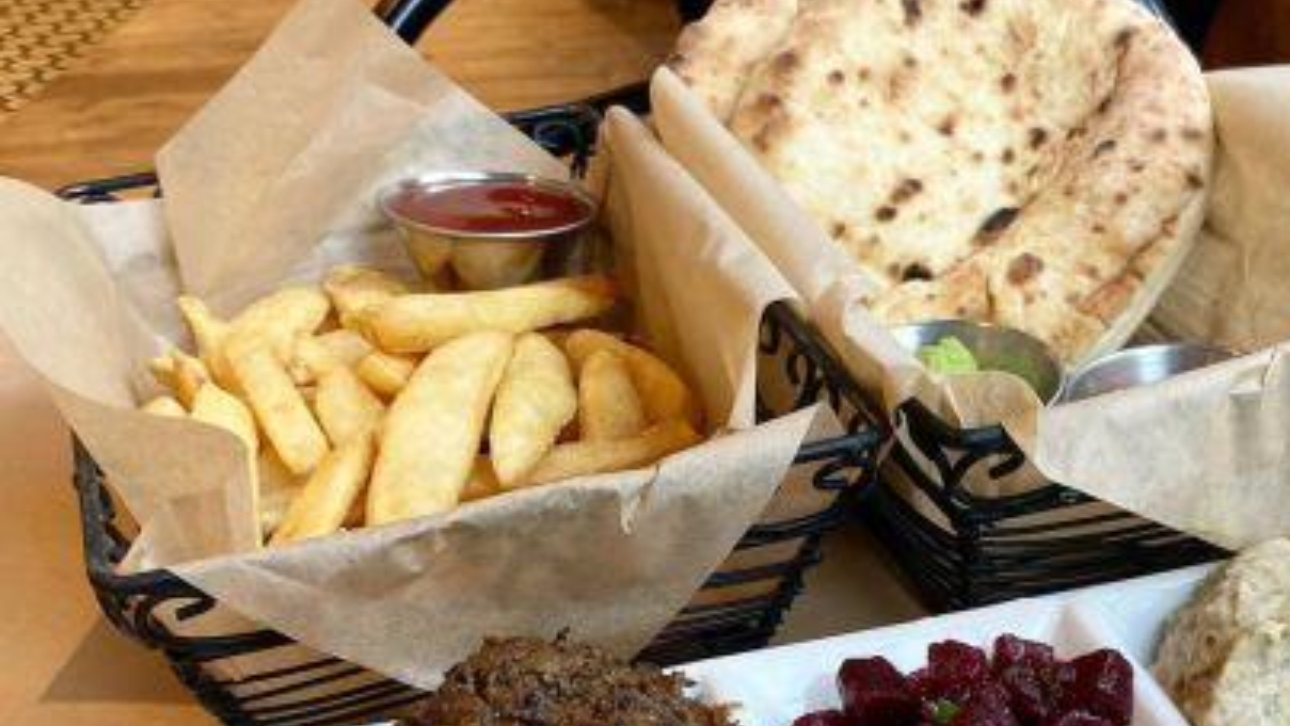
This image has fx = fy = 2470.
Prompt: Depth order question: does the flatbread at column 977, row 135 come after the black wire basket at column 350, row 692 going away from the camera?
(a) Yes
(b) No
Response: (a)

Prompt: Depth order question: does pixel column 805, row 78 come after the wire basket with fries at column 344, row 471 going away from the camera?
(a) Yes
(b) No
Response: (a)

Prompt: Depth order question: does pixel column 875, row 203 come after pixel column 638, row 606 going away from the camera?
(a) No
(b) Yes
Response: (b)

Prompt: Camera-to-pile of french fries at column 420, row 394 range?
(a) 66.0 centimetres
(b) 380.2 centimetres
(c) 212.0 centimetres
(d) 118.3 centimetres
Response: (a)

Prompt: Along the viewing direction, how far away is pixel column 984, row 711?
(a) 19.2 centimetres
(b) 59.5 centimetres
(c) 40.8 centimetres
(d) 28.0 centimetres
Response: (b)

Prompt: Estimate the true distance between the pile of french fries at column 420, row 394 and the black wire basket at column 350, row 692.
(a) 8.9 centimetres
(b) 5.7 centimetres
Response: (a)

